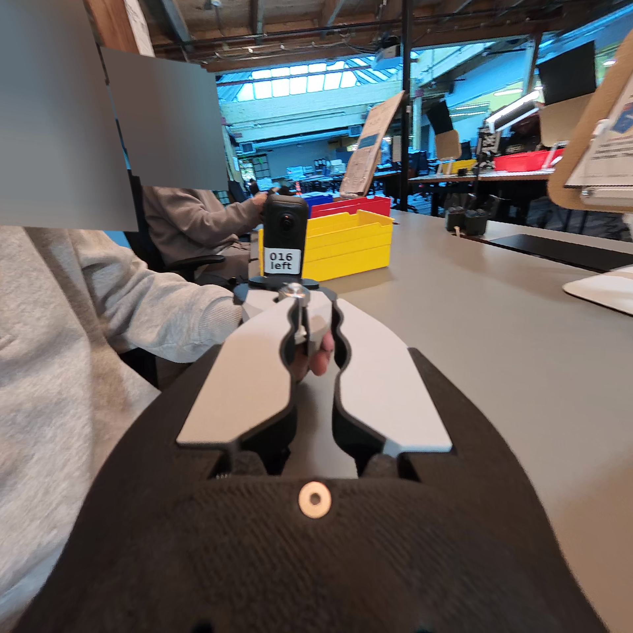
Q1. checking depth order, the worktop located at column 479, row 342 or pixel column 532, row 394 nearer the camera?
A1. Pixel column 532, row 394.

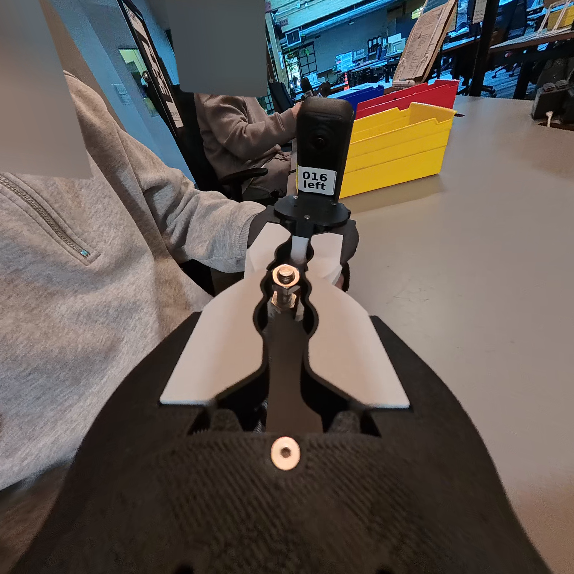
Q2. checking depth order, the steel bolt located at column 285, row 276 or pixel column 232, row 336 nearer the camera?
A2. Pixel column 232, row 336.

